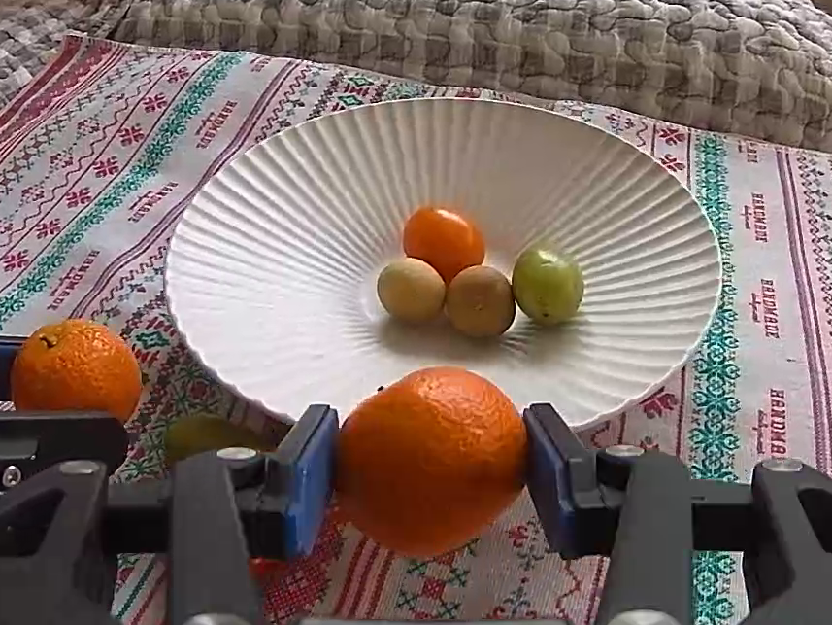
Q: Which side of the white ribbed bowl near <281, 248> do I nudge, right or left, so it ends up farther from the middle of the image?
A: right
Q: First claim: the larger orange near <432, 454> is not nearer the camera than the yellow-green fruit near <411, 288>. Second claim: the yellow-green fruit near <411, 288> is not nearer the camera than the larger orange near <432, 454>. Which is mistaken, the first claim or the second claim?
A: the first claim
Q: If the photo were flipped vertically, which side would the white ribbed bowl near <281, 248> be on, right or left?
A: left
